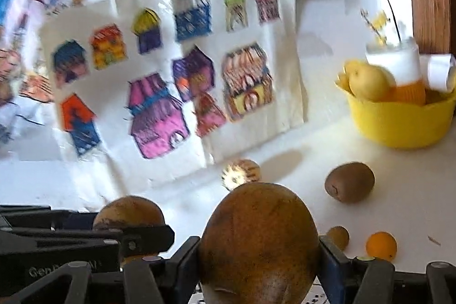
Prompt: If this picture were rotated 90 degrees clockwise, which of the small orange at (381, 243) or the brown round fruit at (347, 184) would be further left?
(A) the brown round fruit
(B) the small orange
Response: (B) the small orange

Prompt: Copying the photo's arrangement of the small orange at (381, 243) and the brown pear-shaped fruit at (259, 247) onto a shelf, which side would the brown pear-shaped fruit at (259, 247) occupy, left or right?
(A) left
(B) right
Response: (A) left

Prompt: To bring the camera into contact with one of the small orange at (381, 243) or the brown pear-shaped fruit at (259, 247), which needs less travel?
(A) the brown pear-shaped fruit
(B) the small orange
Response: (A) the brown pear-shaped fruit

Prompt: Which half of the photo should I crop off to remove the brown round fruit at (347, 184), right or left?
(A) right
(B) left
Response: (A) right

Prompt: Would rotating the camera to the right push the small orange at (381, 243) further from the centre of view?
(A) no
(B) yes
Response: (A) no

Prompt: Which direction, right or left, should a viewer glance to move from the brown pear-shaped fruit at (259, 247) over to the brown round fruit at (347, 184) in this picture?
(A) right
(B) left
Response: (A) right

